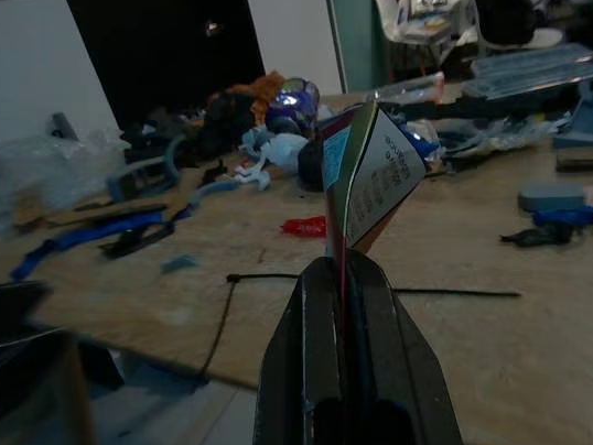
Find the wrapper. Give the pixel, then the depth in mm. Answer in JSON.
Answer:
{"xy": [372, 180], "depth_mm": 119}

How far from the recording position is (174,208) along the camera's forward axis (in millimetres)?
504

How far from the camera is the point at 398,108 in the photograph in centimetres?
51.6

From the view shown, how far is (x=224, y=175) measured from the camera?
0.57 metres

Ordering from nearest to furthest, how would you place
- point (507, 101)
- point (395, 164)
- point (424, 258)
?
1. point (395, 164)
2. point (424, 258)
3. point (507, 101)

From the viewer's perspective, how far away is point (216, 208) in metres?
0.49

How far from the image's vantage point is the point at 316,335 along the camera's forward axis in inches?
3.00

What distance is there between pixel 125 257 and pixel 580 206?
395mm

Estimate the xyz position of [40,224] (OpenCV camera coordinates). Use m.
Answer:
(-0.315, 0.002, 0.552)

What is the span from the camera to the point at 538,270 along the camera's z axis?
0.948 feet

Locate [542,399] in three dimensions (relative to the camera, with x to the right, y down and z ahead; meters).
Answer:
(0.117, 0.084, 0.213)

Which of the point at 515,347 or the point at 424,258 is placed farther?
the point at 424,258

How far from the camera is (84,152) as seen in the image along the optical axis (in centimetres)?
62.2

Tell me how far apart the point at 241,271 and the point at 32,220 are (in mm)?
343

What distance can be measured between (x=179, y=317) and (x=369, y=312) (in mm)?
279

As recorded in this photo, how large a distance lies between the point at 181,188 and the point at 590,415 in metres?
0.47

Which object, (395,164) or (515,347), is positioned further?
(515,347)

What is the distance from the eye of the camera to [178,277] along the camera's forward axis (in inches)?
15.22
